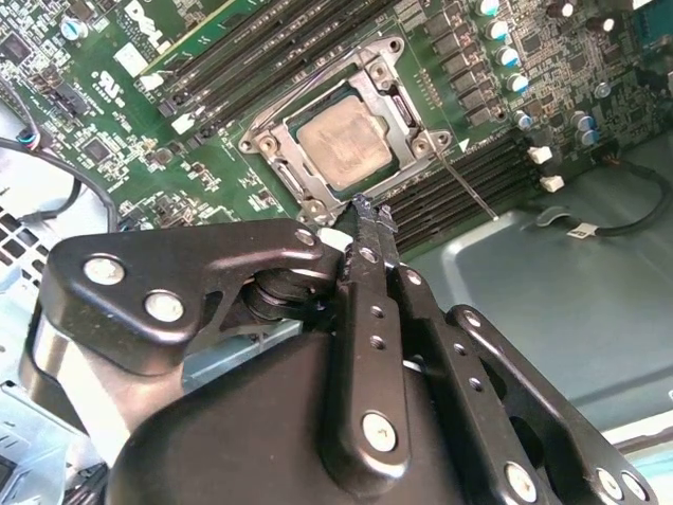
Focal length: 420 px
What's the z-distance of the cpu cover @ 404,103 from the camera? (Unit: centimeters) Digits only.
21.5
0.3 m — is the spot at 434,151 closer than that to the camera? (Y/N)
Y.
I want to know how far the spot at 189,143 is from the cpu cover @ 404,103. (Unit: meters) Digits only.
0.118
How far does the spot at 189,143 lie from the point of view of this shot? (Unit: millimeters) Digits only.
229
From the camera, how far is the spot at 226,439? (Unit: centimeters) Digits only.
5.8
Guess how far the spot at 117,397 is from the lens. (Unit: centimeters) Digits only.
6.2
